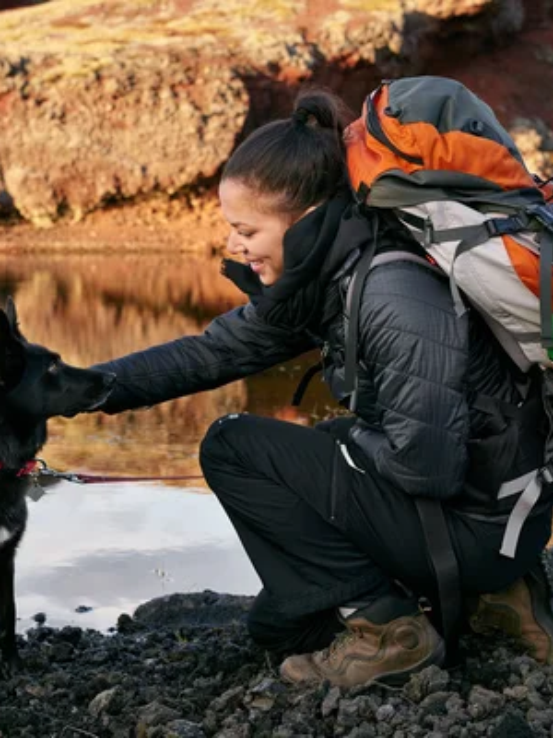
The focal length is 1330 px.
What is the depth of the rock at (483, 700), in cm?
354.3
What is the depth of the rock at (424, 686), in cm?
367.8
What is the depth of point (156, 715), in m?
3.645
